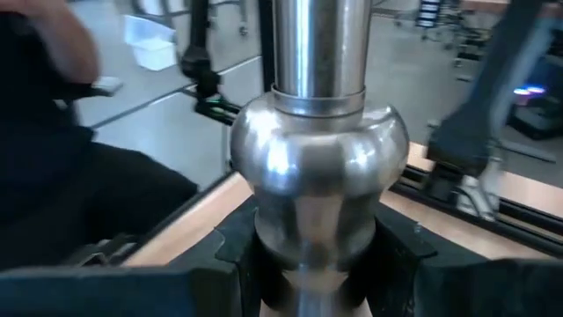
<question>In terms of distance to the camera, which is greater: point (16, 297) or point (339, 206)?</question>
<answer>point (339, 206)</answer>
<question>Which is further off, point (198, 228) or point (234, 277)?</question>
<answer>point (198, 228)</answer>
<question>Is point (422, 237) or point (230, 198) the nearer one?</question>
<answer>point (422, 237)</answer>
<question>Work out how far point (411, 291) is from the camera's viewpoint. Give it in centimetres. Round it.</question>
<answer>6</answer>
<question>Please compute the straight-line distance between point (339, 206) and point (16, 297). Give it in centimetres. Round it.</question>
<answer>5</answer>
